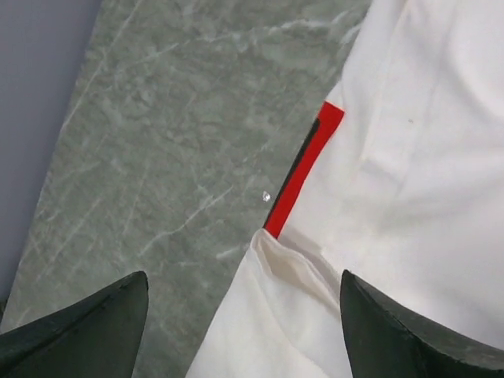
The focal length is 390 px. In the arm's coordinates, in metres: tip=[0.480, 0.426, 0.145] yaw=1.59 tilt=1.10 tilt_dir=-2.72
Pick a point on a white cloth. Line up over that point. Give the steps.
White cloth: pixel (433, 195)
Going straight down, the gripper lands at: (363, 276)
Offset right in the image ~ 0.043 m
Offset up in the image ~ 0.044 m
Image right, in the arm's axes = (cos(yaw), sin(yaw)) = (cos(1.59), sin(1.59)) = (-0.019, 1.000)
Image up, in the arm's axes = (-sin(yaw), cos(yaw)) = (-1.000, -0.019)
Move = offset right * image right + offset up * image up = 0.043 * (-0.019, 1.000) + 0.044 * (-1.000, -0.019) = (-0.045, 0.042) m
Target = tip + move = (0.480, 0.426) + (-0.045, 0.042) = (0.435, 0.468) m
Length of the move = sqrt((-0.045)**2 + 0.042**2) = 0.062 m
Lined up already (within 0.02 m)? 0.062 >= 0.02, so no
